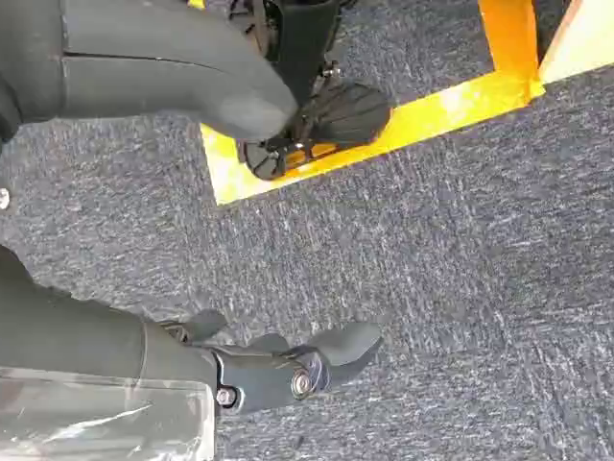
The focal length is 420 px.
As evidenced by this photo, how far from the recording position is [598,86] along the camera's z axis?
21.65 inches

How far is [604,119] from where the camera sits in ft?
1.793

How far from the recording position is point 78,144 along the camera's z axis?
2.709 feet

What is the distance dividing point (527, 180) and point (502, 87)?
0.129 m

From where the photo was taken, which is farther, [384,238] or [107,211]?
[107,211]

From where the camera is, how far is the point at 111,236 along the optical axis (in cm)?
78.9

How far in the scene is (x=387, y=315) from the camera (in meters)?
0.619

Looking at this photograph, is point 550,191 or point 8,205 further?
point 8,205

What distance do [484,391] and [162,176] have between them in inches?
24.63

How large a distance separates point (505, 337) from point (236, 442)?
0.449 m

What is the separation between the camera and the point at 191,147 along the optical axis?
73.8cm

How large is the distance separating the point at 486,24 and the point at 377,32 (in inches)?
5.81

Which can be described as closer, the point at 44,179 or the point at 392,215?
the point at 392,215

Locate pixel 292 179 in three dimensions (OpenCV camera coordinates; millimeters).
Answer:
(-26, -83, 672)

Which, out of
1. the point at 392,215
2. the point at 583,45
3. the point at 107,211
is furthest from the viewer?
the point at 107,211

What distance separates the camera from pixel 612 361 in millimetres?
535

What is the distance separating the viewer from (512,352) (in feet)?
1.858

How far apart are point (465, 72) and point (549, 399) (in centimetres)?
44.5

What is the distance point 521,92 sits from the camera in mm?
573

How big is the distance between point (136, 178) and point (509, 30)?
2.137ft

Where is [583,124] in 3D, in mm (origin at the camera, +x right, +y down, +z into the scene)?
(348, -134, 553)

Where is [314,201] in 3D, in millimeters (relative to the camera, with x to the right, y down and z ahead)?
(10, -46, 659)

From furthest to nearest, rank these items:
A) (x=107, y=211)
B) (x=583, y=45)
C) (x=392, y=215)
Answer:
(x=107, y=211), (x=392, y=215), (x=583, y=45)
